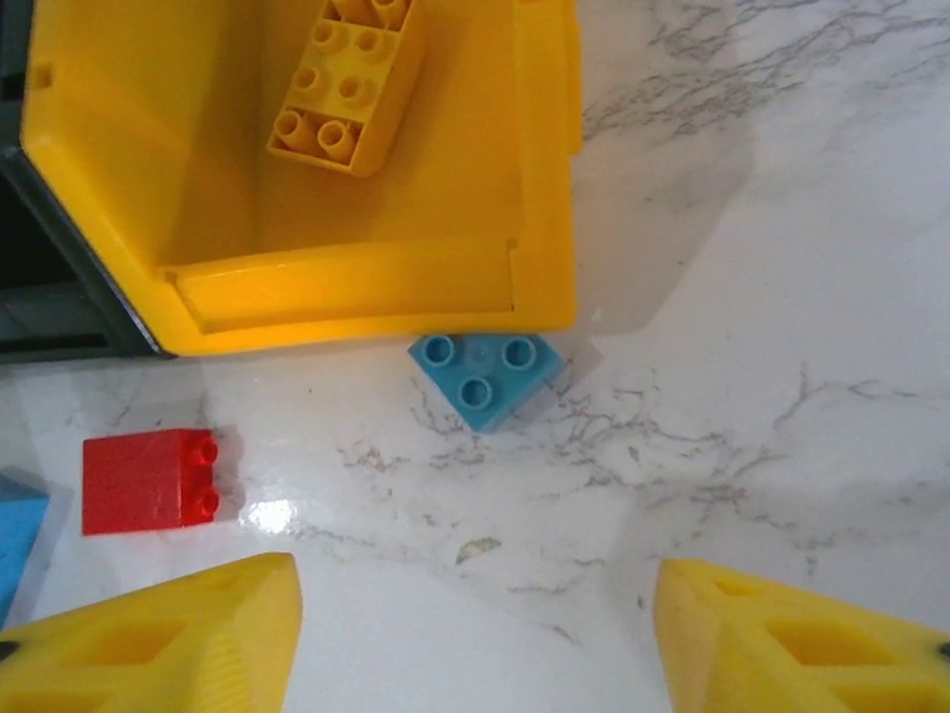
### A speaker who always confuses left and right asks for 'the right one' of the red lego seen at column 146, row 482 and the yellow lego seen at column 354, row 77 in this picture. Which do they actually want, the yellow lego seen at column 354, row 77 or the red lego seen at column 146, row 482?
the red lego

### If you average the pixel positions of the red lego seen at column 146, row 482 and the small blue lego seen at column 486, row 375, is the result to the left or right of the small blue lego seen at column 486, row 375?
left

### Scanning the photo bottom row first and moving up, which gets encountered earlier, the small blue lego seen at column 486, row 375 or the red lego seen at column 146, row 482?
the red lego

